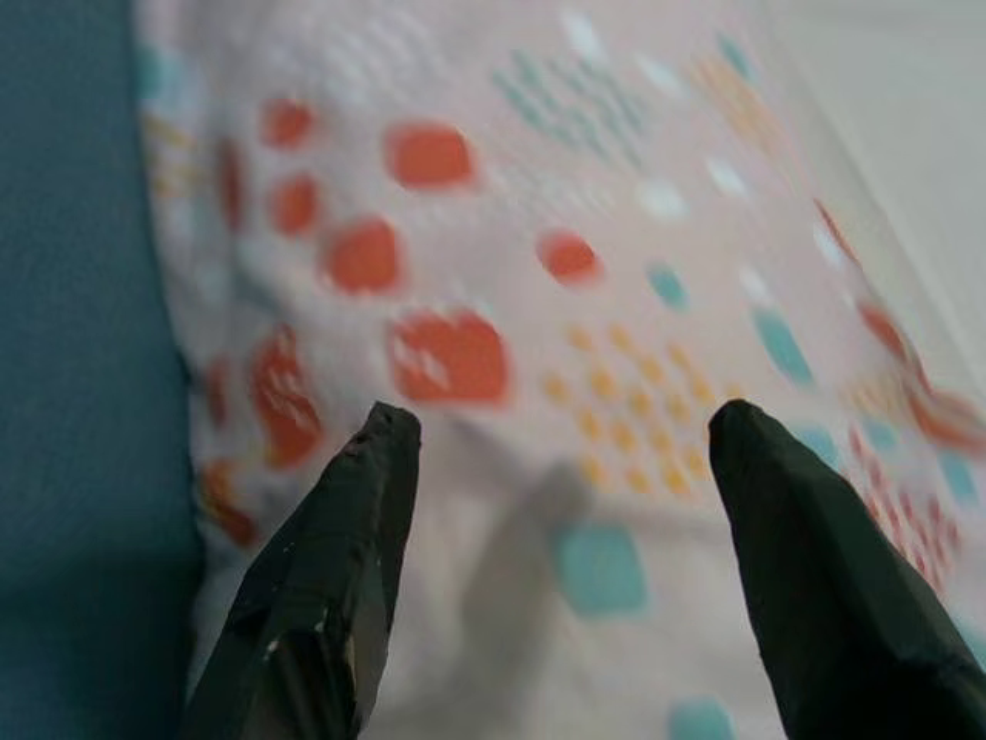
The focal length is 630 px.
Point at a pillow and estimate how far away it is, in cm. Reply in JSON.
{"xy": [535, 224], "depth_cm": 19.6}
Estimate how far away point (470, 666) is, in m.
0.148
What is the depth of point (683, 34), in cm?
28.2
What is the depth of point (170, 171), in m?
0.255
